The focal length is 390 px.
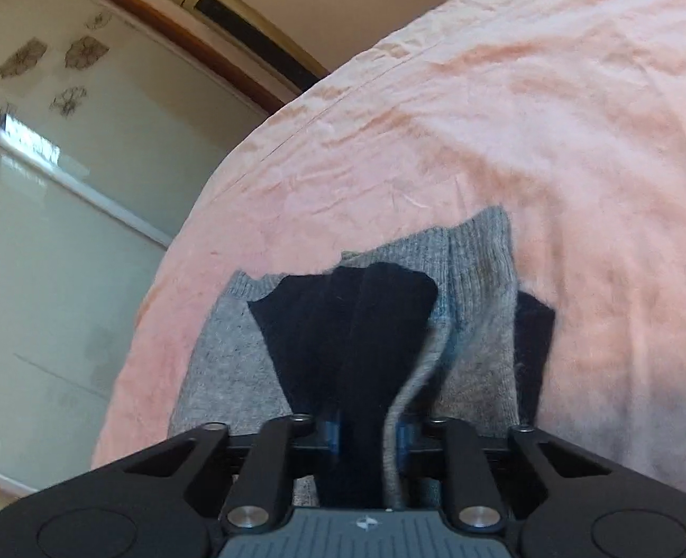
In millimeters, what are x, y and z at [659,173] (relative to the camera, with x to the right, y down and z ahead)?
(131, -48, 121)

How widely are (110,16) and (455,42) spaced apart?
4.745 ft

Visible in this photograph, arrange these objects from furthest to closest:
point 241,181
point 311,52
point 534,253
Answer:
point 311,52 > point 241,181 > point 534,253

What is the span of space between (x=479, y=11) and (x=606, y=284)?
0.354 m

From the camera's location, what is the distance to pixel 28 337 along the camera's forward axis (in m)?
0.703

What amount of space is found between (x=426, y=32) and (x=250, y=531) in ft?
1.608

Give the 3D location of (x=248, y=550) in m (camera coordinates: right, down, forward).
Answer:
(-0.015, 0.040, 0.047)

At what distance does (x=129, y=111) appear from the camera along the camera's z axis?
1061 mm

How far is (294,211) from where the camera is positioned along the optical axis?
1.230 ft

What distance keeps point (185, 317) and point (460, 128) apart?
1.265 ft

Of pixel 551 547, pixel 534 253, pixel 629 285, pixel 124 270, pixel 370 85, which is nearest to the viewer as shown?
pixel 551 547

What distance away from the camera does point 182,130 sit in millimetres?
1203

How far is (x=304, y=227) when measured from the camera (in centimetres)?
34.3

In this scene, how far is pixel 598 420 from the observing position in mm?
103

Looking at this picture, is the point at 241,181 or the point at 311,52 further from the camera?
the point at 311,52

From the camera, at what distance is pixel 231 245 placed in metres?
0.469

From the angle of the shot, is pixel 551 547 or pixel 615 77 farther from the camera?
pixel 615 77

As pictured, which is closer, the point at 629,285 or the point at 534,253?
the point at 629,285

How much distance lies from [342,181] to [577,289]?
0.239m

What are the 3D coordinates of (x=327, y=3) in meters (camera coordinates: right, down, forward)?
(-0.063, -0.902, 1.055)

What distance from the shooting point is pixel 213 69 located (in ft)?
4.382

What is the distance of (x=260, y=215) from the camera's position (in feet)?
1.450

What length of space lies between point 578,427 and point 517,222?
0.328ft
